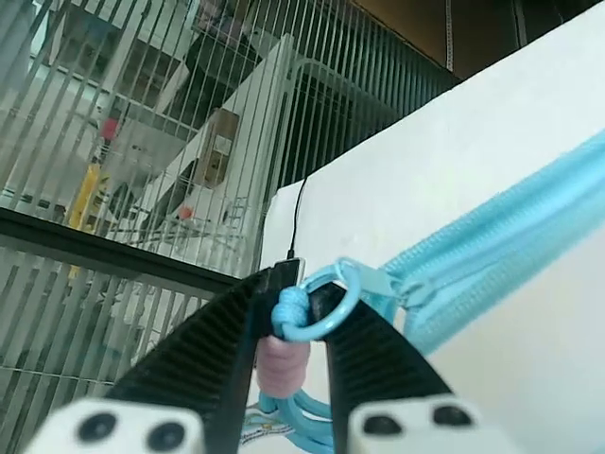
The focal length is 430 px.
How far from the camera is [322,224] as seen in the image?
0.636m

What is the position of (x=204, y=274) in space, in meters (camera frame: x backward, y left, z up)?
(-0.742, 0.185, -0.082)

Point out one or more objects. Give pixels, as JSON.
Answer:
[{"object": "zipper", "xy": [492, 250]}, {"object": "blue ring", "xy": [326, 301]}]

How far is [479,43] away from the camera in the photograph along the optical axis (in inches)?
64.50

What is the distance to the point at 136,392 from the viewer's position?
86mm

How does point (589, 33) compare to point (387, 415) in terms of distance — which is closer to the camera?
point (387, 415)

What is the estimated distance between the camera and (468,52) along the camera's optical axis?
1597 millimetres

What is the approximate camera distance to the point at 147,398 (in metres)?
0.085

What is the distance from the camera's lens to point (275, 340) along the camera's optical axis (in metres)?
0.126

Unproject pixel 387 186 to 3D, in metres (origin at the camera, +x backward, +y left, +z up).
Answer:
(-0.537, -0.096, 0.051)

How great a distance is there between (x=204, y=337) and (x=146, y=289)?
668 mm

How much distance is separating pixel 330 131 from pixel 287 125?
141 millimetres

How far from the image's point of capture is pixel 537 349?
0.321 metres

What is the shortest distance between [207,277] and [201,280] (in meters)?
0.011

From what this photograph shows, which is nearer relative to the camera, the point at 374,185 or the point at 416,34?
the point at 374,185

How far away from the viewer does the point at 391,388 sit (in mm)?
91

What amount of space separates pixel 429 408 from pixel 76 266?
69.4 centimetres

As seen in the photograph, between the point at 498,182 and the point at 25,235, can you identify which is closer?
the point at 498,182
